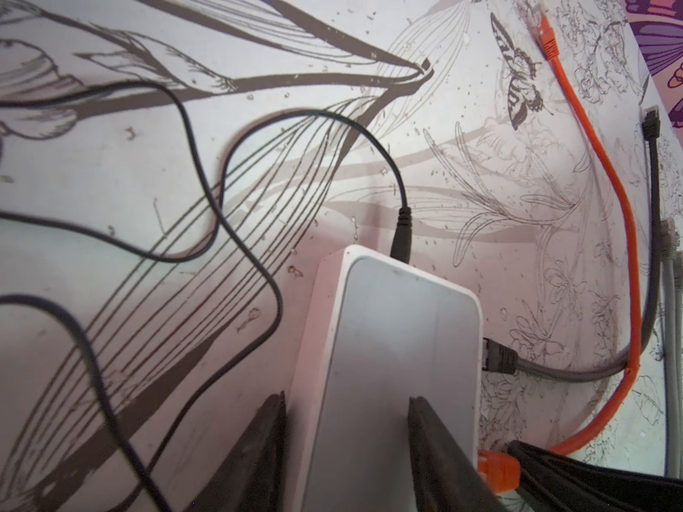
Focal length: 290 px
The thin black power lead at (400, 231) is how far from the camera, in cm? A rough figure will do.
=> Its depth is about 12 centimetres.
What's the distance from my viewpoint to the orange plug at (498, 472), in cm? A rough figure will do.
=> About 12 centimetres.
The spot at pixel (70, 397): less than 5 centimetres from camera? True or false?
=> false
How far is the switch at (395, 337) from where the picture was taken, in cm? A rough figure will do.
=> About 10 centimetres from the camera.
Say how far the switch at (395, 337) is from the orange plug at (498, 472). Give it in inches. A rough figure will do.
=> About 3 inches, straight-line.
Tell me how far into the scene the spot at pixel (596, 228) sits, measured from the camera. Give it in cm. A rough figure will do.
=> Roughly 23 centimetres from the viewpoint.
